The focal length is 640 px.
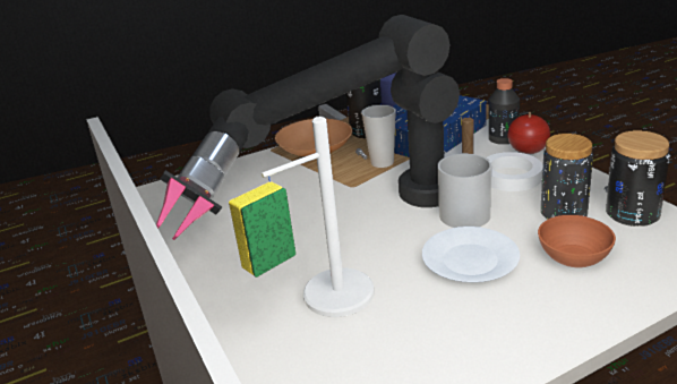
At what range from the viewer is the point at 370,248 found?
1.026m

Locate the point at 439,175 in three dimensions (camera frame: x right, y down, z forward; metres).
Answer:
(0.164, -0.028, 1.037)

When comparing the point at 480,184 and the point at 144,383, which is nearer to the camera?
the point at 480,184

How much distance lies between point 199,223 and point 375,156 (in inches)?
14.13

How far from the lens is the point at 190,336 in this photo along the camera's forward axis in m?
0.656

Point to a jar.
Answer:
(566, 176)

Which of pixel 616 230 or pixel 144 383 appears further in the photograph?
pixel 144 383

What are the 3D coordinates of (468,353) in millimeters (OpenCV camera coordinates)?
(161, 201, 803)

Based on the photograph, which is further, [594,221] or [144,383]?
[144,383]

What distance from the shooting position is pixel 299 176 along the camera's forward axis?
1.271 meters

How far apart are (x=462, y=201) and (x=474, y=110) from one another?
380 millimetres

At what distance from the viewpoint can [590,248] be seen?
959 millimetres

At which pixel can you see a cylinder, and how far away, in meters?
(468, 136), 1.243 meters

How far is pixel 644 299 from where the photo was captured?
85.7cm

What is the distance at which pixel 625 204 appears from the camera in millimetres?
992

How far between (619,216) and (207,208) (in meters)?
0.645

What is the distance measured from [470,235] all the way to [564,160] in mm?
184

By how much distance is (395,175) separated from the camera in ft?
4.059

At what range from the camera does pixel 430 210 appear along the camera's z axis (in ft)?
3.646
